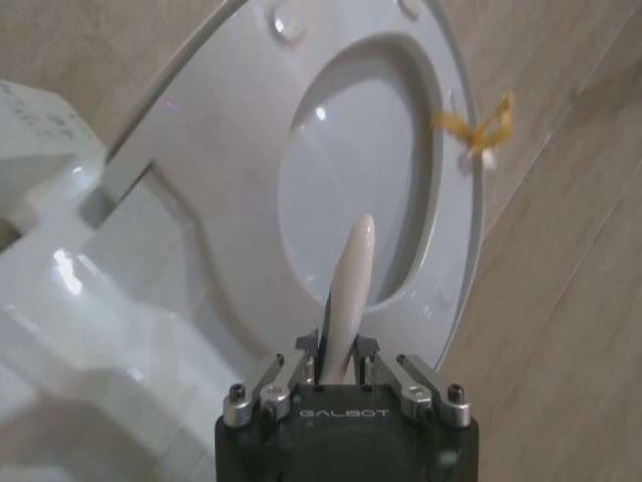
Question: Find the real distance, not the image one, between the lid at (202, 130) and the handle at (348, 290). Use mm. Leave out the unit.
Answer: 212

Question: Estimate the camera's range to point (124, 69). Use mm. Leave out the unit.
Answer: 573

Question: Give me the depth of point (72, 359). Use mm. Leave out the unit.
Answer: 258

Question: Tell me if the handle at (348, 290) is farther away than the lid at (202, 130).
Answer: No

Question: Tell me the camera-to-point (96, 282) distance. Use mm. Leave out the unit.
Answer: 297

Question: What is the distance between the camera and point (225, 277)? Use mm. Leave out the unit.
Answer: 341

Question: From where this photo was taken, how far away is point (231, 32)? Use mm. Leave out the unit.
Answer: 317

